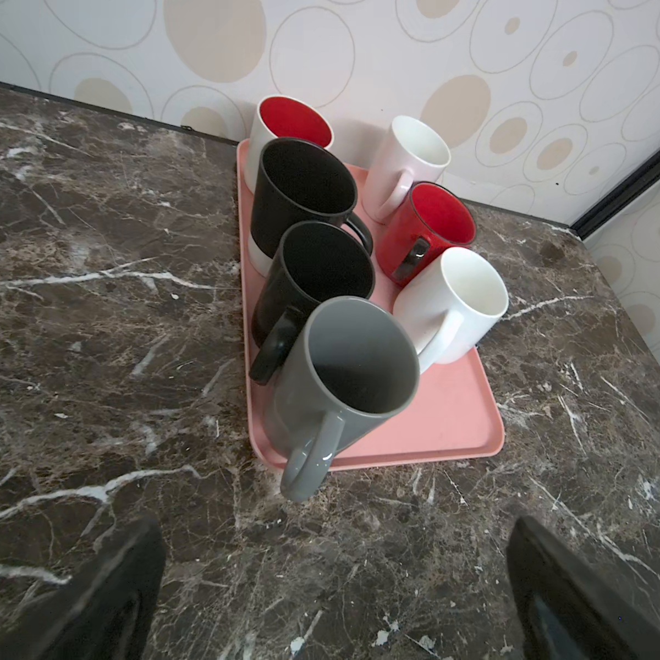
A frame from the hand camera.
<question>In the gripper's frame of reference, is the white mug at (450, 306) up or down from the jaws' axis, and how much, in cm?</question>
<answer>down: 4.8</answer>
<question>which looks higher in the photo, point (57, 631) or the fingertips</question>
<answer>the fingertips</answer>
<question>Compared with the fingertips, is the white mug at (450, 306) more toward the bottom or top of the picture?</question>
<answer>top</answer>
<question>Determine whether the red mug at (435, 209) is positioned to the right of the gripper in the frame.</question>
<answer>yes</answer>
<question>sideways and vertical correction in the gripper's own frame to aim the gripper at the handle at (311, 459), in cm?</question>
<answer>left: 1.0, down: 6.2</answer>
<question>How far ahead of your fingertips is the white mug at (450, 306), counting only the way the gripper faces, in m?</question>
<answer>0.254</answer>
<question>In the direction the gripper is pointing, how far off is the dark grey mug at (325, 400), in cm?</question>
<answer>10.8</answer>
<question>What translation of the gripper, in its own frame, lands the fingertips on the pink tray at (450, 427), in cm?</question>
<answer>right: 12.2, down: 16.3, forward: 23.1</answer>
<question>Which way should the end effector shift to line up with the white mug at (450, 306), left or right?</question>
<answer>right</answer>
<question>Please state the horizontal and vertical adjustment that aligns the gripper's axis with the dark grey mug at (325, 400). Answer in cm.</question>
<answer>left: 0.3, down: 3.9</answer>
